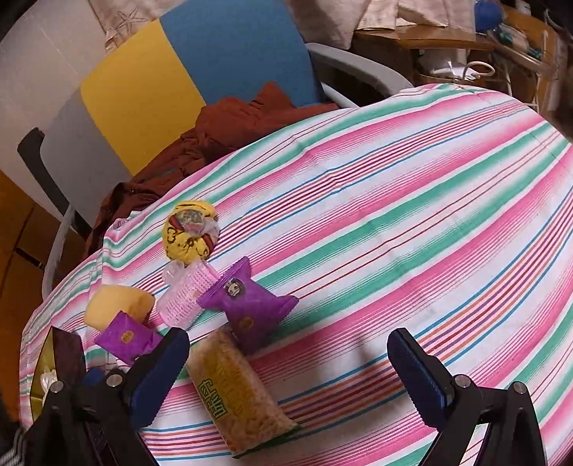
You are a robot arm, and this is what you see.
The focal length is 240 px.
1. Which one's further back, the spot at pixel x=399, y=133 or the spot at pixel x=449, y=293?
spot at pixel x=399, y=133
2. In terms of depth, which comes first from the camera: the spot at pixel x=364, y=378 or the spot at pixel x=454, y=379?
spot at pixel x=454, y=379
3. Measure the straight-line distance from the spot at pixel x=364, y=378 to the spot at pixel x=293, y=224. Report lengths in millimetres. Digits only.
145
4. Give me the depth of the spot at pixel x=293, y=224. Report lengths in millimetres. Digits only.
223
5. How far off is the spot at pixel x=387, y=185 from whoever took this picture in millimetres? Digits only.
212
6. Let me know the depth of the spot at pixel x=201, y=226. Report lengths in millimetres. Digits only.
222
